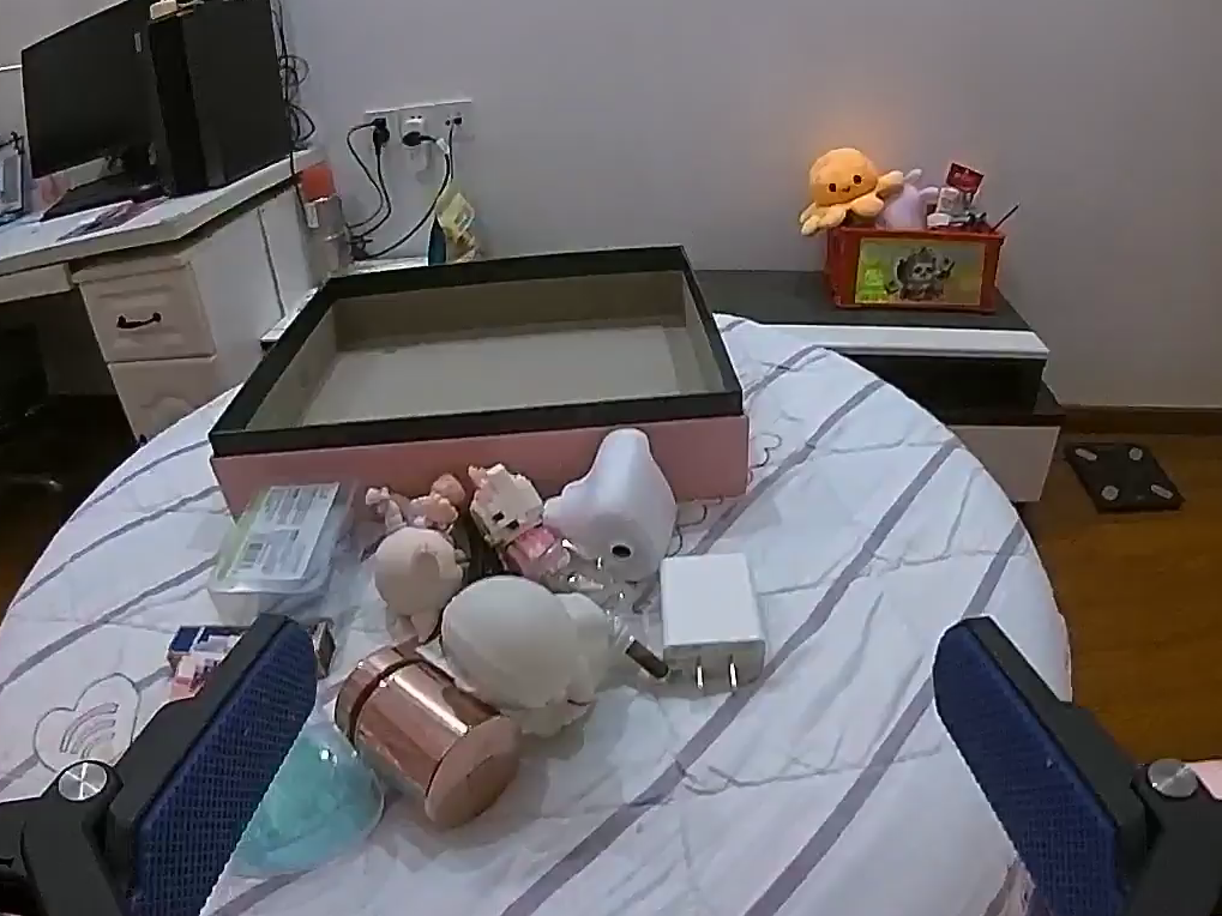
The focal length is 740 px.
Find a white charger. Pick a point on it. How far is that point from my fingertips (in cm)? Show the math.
Where the fingertips would meet: pixel (626, 620), depth ~ 12.9 cm
White charger: pixel (710, 619), depth ~ 27.8 cm
Ahead = object depth - fingertip depth = 27.8 - 12.9 = 14.9 cm
Right of the fingertips ~ 3.4 cm
Down from the fingertips ~ 4.2 cm
Total distance = sqrt(ahead**2 + right**2 + down**2) = sqrt(14.9**2 + 3.4**2 + 4.2**2) = 15.8 cm
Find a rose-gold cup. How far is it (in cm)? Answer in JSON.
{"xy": [425, 733], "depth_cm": 21.5}
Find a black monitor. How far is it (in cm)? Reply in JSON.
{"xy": [84, 77], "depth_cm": 126.6}
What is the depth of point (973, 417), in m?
1.22
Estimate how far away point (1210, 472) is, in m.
1.43
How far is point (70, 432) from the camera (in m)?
1.87
